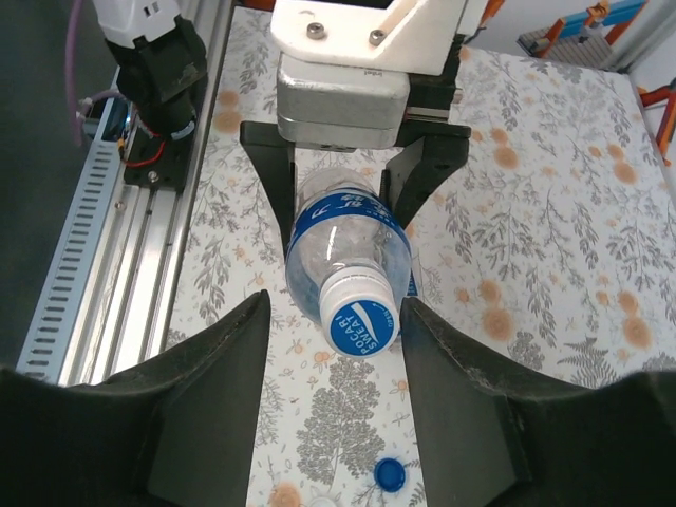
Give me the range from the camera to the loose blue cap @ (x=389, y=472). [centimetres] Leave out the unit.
41.4
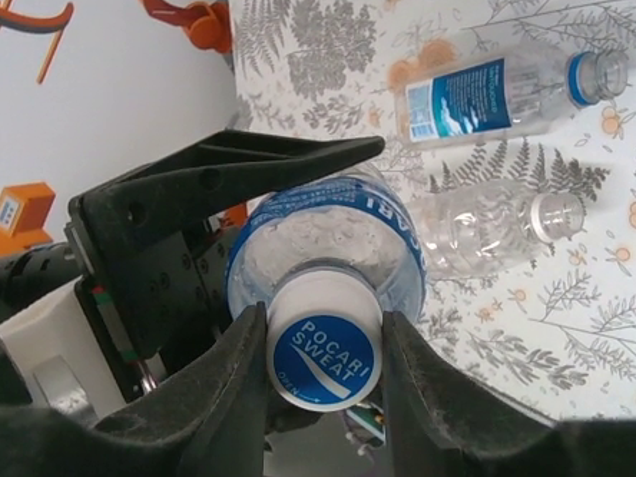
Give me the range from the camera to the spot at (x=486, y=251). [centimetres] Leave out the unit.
43.4
